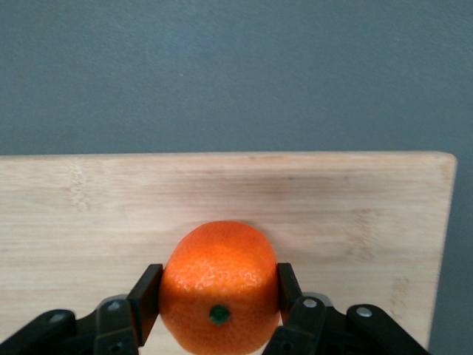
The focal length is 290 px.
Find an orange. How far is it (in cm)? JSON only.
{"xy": [219, 308], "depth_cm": 12.7}
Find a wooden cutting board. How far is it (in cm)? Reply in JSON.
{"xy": [357, 220], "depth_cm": 18.5}
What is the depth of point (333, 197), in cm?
18.2
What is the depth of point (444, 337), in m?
0.22
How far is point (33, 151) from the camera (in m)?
0.19
